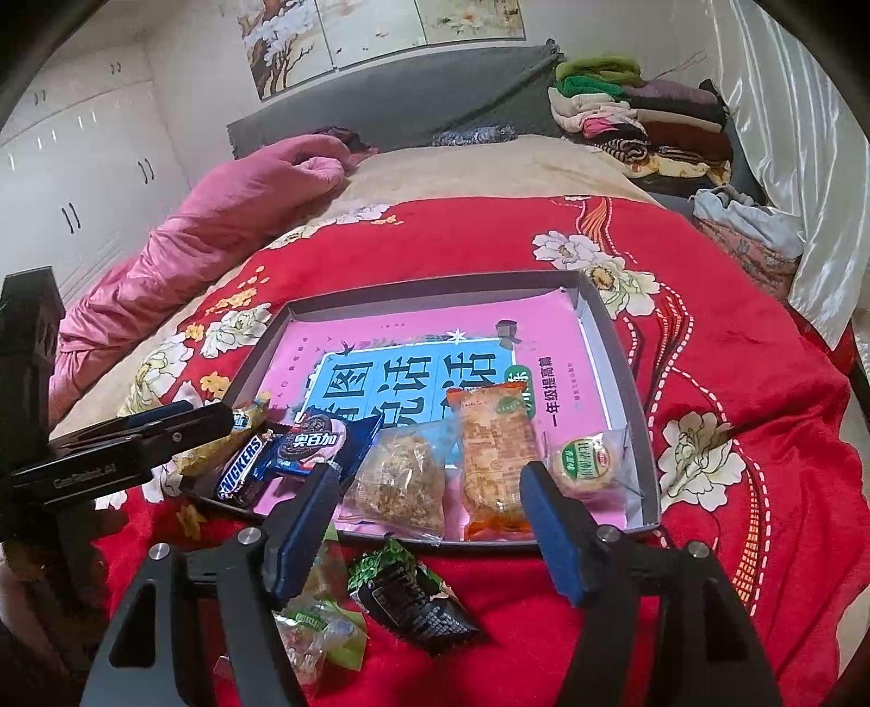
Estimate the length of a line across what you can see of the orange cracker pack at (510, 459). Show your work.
Actual size ~ 4.1 cm
Opposite edges: (462, 465), (540, 456)
Size in the image = sqrt((540 - 462)**2 + (465 - 456)**2) = 79 px
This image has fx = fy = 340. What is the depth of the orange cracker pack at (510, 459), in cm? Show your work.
Depth = focal length * actual size / size in the image = 340 * 4.1 / 79 = 17.6 cm
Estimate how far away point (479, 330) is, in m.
0.274
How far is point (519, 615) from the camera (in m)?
0.131
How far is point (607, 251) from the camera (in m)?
0.353
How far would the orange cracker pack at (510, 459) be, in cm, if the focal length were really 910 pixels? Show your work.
Depth = focal length * actual size / size in the image = 910 * 4.1 / 79 = 47.2 cm
